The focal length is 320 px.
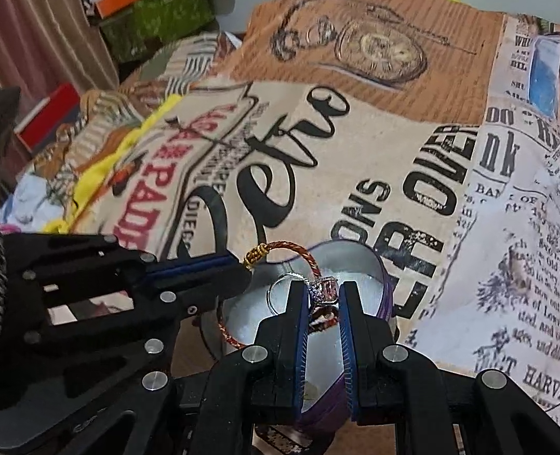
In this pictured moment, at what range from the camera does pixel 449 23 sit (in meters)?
0.397

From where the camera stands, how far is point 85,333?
0.095 meters

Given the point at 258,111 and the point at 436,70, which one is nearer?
the point at 258,111

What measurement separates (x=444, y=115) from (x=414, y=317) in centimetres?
22.6

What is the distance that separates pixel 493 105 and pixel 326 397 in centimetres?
34.4

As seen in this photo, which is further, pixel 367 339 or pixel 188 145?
pixel 188 145

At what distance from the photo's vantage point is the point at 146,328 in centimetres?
11.3

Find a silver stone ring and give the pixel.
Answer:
(324,288)

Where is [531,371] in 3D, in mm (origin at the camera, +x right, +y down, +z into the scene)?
(127, 78, 116)

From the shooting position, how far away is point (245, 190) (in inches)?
9.29

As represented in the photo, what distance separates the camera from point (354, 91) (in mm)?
321

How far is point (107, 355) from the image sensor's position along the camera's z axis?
0.095m

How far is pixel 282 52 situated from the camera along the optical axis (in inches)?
15.65

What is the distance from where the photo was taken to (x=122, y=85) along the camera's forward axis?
954mm

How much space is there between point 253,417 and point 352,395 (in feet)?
0.082

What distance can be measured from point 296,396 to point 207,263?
0.096 metres

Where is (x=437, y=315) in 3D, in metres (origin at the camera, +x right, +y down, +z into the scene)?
(0.085, 0.049, 0.156)

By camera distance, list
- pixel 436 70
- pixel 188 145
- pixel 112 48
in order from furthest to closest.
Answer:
pixel 112 48
pixel 436 70
pixel 188 145
